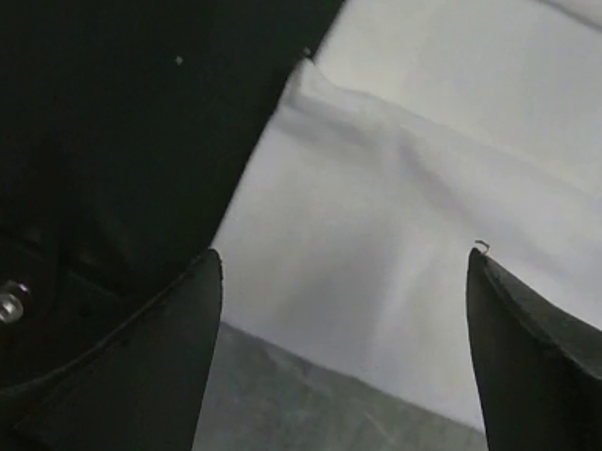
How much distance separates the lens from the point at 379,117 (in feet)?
0.591

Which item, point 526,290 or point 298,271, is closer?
point 526,290

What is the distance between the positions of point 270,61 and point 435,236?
0.245 feet

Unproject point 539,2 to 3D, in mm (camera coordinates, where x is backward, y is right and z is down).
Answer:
(-167, 69, -65)

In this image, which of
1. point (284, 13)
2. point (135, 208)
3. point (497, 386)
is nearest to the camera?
point (497, 386)

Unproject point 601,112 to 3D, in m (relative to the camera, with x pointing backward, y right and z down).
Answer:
(-0.177, 0.092, -0.035)

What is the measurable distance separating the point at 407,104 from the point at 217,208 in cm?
6.6

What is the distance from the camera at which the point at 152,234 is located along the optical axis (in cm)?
19.4

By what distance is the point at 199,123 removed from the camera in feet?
0.595

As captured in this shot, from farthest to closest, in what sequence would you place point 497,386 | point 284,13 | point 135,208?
point 135,208
point 284,13
point 497,386

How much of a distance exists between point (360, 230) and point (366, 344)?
1.63 inches

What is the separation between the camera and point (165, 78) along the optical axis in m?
0.177

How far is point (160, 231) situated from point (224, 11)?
6.9 cm

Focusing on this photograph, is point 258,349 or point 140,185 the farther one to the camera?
point 258,349

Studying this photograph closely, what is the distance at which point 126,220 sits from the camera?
0.630ft

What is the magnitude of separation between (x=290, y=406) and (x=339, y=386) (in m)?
0.018

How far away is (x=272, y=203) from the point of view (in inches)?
7.48

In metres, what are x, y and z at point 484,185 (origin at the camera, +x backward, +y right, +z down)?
(-0.186, 0.058, -0.013)

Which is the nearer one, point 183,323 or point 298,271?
point 183,323

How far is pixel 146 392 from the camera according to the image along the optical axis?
0.335 feet

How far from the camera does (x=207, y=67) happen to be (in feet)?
0.576

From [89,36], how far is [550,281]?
16.1 cm

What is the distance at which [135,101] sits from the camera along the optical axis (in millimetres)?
179
